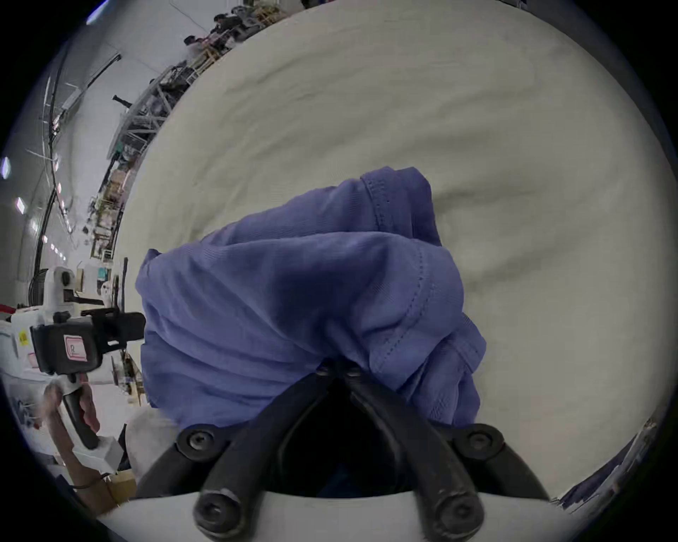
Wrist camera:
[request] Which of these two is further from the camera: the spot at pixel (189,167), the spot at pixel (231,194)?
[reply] spot at pixel (189,167)
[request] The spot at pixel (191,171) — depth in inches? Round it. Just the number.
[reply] 8
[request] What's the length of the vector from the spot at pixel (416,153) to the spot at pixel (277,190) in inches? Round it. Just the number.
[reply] 4
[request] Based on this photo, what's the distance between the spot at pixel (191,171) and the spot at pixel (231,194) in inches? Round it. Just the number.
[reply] 5
